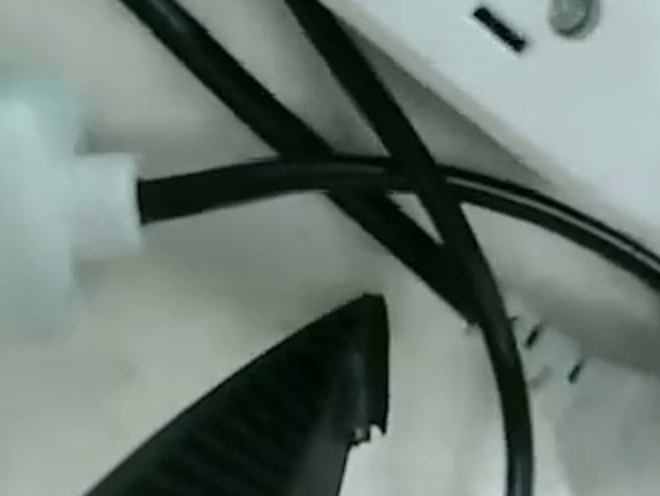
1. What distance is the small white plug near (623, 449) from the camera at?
12.2 centimetres
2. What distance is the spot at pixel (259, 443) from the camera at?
10.0 centimetres
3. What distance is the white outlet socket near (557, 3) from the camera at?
8.8 centimetres
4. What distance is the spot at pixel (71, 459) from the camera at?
12.9 centimetres
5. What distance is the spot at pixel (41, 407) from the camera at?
12.6 centimetres
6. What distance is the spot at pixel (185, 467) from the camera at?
9.7 centimetres
